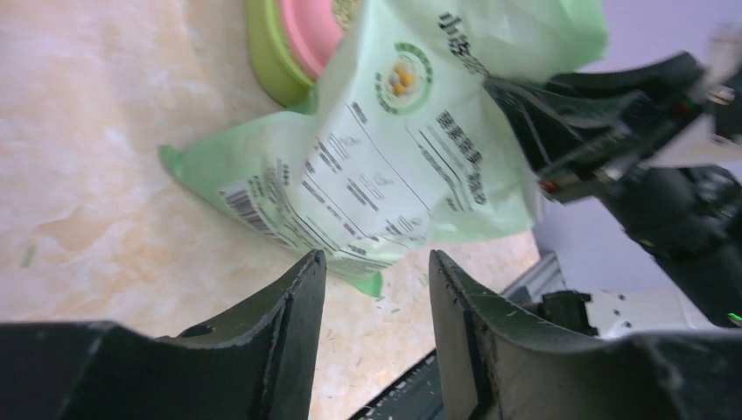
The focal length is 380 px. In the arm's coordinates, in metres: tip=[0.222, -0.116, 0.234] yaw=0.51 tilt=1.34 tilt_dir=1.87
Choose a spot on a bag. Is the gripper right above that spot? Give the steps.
Bag: at (372, 172)
Where the gripper would land: (191, 313)
Gap right in the image: about 0.066 m
Gap up in the image: about 0.093 m
Image right, in the arm's axes = (cos(yaw), sin(yaw)) = (cos(0.51), sin(0.51)) = (0.873, 0.488)
Image up, in the arm's axes = (-sin(yaw), cos(yaw)) = (-0.488, 0.873)
Move = gap right * image right + gap up * image up = 0.066 * (0.873, 0.488) + 0.093 * (-0.488, 0.873) = (0.012, 0.113) m
Goal = tip + move = (0.222, -0.116) + (0.012, 0.113) = (0.234, -0.003) m
Distance to move = sqrt(0.012^2 + 0.113^2) = 0.114 m
Lined up (within 0.02 m)? 0.114 >= 0.02, so no
